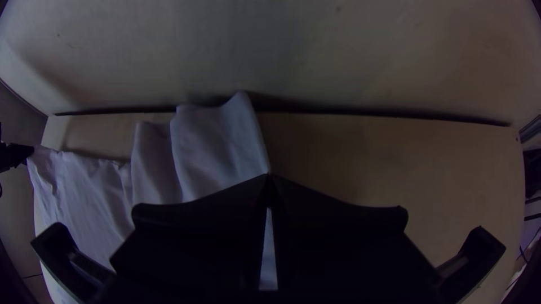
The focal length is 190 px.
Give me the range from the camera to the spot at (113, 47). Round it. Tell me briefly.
12 cm, roughly.
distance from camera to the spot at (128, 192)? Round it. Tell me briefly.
About 14 cm from the camera.
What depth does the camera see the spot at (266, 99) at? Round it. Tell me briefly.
About 18 cm from the camera.
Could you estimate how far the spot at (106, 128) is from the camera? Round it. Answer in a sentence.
I'd estimate 20 cm.
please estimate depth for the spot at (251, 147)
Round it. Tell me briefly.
Around 14 cm.
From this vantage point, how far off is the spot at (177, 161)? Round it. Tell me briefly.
14 cm or so.
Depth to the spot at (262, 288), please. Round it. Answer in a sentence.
It's roughly 10 cm from the lens.
